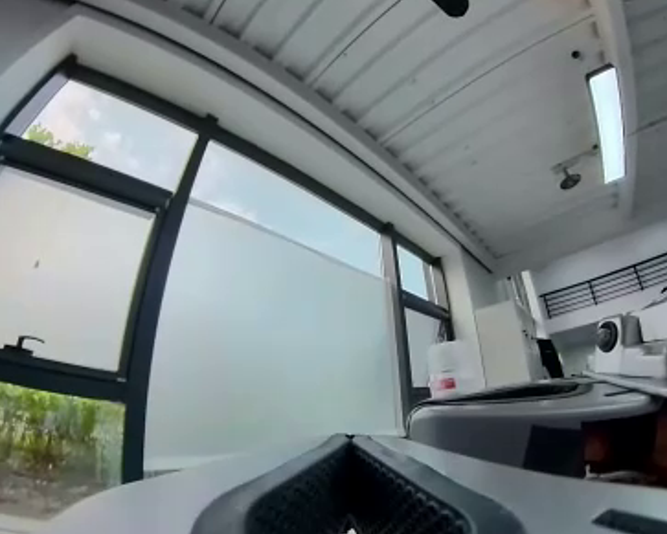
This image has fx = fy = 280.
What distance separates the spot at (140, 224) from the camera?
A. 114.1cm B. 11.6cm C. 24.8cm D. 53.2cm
A
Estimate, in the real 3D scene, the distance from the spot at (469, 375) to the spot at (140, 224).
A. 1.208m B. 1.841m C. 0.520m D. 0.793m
B
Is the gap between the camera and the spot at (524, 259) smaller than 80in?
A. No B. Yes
A
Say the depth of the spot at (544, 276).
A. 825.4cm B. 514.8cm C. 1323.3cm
B
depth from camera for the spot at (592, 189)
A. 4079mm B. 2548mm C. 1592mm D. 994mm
B
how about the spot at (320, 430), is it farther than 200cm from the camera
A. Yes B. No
B
